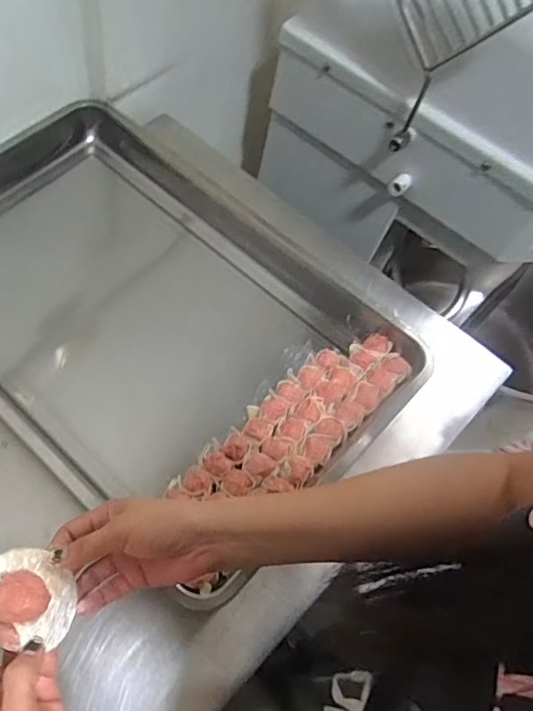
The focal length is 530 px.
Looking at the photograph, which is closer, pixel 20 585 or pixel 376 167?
pixel 20 585

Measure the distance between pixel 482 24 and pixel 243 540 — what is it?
620 mm

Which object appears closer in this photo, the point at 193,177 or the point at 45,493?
the point at 45,493

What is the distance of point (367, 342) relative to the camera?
633mm

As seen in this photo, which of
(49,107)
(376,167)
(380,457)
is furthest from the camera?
(376,167)

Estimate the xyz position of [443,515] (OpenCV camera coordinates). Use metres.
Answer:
(0.115, 0.112, 0.374)

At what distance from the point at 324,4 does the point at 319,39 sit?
4.0 centimetres

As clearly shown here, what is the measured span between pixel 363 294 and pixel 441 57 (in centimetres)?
28.7

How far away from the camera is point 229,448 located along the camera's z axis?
532mm

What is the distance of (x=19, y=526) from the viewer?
486mm

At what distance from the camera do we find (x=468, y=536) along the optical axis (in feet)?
1.226

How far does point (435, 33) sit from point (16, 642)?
0.748m

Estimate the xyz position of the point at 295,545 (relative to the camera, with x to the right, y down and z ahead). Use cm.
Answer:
(1.7, 13.6, 36.8)

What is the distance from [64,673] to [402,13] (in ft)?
2.632

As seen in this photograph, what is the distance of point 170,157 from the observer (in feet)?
2.332

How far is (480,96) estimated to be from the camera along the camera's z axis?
70.2cm

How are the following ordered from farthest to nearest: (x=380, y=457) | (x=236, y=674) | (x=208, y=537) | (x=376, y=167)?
(x=376, y=167), (x=380, y=457), (x=236, y=674), (x=208, y=537)

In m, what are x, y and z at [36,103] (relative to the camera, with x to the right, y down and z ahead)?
(-0.299, -0.318, 0.664)

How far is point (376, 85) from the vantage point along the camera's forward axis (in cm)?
79.2

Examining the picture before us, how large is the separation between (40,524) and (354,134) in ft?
2.319

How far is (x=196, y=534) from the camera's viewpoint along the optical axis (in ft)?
1.151

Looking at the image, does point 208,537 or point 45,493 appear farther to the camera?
point 45,493

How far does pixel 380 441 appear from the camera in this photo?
59.6cm
